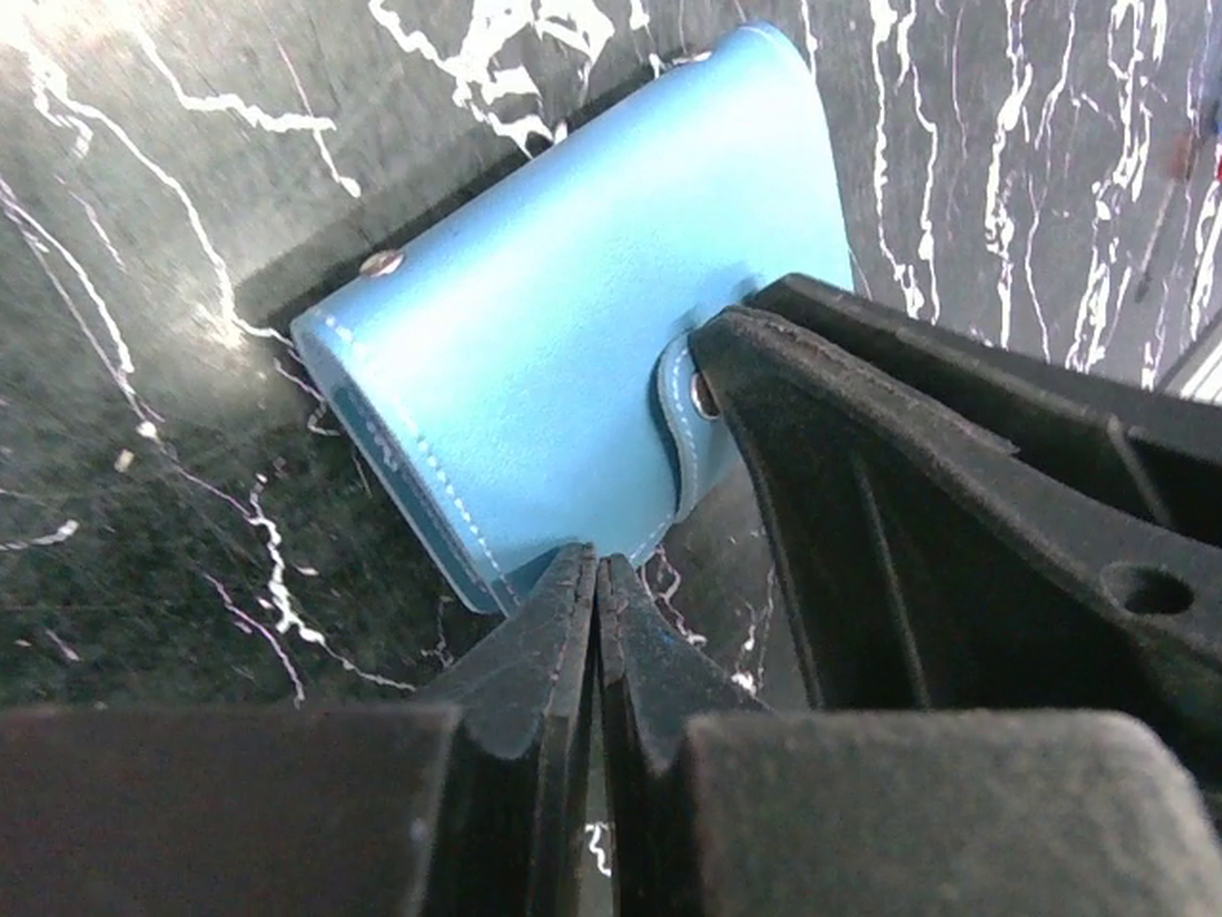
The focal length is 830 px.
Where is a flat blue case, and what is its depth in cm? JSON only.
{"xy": [558, 381], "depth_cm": 13.6}
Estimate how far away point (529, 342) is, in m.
0.130
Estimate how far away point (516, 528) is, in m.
0.138
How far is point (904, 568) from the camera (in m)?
0.129
